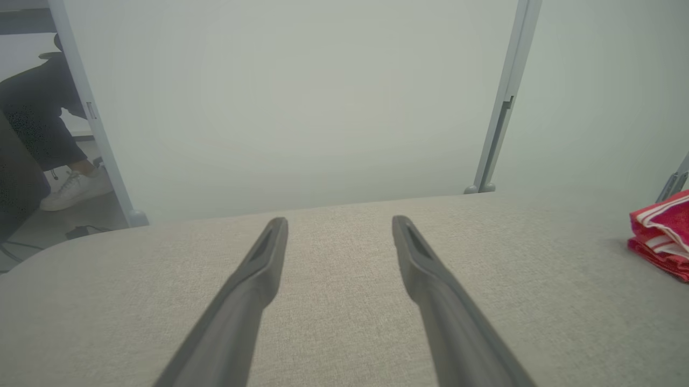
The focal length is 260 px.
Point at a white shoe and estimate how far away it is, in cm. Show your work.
Position in the image: (82, 187)
Endpoints: (68, 177), (78, 202)
Span in the image = √((78 − 68)² + (202 − 177)²) = 27 px
Physical span ≈ 13.3 cm
Depth = focal length × physical span / span in the image = 260 × 13.3 / 27 = 128.1 cm
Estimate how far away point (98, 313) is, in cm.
23.1
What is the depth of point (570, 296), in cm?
24.5
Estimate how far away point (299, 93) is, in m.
0.618
